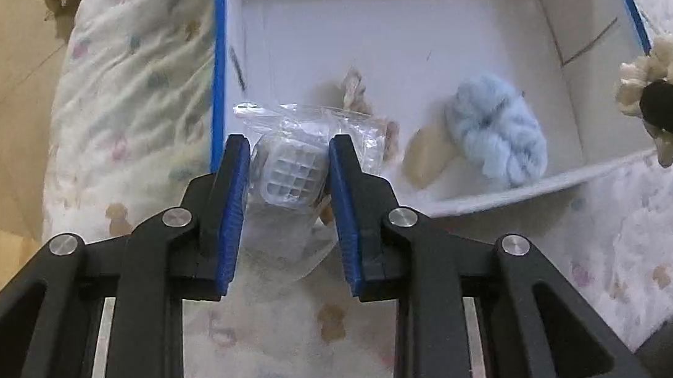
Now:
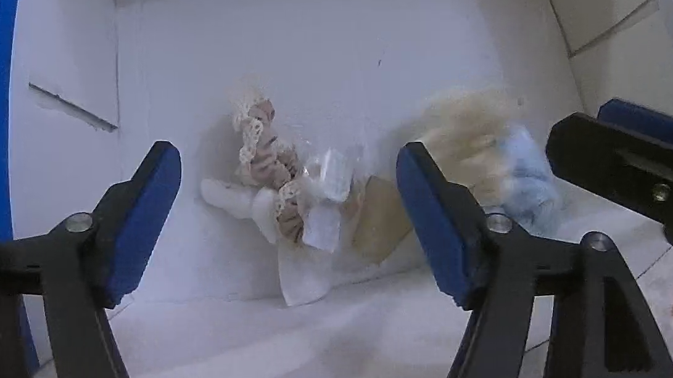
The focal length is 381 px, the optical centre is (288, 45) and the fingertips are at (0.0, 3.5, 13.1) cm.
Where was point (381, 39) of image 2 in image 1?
[430, 43]
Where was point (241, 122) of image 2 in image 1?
[344, 80]
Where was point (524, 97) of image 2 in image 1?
[526, 91]
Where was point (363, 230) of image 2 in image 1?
[414, 165]
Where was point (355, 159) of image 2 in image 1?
[410, 118]
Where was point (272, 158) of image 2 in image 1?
[365, 101]
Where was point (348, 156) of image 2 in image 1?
[406, 117]
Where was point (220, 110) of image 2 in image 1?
[323, 76]
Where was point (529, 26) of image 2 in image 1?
[533, 42]
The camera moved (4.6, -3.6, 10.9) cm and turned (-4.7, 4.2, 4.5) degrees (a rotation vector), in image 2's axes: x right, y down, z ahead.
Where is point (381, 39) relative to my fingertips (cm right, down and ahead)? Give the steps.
Match in image 1: (430, 43)
Lens distortion: small
Without the rotation = (430, 43) rotated by (4.7, -4.2, -4.5) degrees = (398, 2)
Disparity in y = 2 - 39 = -37 px
Pixels from centre = 2 - 45 = -43 px
Depth = (focal length * move down - pixels from centre * move ahead) / disparity = (381 * (-3.6) - (-43) * 10.9) / (-37) = (-1371.6 - (-468.7)) / (-37) = -902.9 / (-37) = 24.4 cm
Right of the camera = (x - centre x) * depth / focal length = (381 - 288) * 24.4 / 381 = 6.0 cm
Down from the camera = (y - centre y) * depth / focal length = (39 - 45) * 24.4 / 381 = -0.4 cm
From the fingertips = (right, down, depth) - fingertips = (6.0, -0.4, 24.4) - (0.0, 3.5, 13.1) = (6.0, -3.9, 11.3) cm
Between the fingers? no
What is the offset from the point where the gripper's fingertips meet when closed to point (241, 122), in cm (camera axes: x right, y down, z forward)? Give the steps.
Match in image 1: (344, 80)
Lens distortion: small
Without the rotation = (344, 80) rotated by (4.7, -4.2, -4.5) degrees = (317, 45)
Disparity in y = 45 - 122 = -77 px
Pixels from centre = 45 - 45 = 0 px
Depth = (focal length * move down - pixels from centre * move ahead) / disparity = (381 * (-3.6) - 0 * 10.9) / (-77) = (-1371.6 - 0) / (-77) = -1371.6 / (-77) = 17.8 cm
Right of the camera = (x - centre x) * depth / focal length = (241 - 288) * 17.8 / 381 = -2.2 cm
Down from the camera = (y - centre y) * depth / focal length = (122 - 45) * 17.8 / 381 = 3.6 cm
From the fingertips = (right, down, depth) - fingertips = (-2.2, 3.6, 17.8) - (0.0, 3.5, 13.1) = (-2.2, 0.1, 4.7) cm
Between the fingers? no
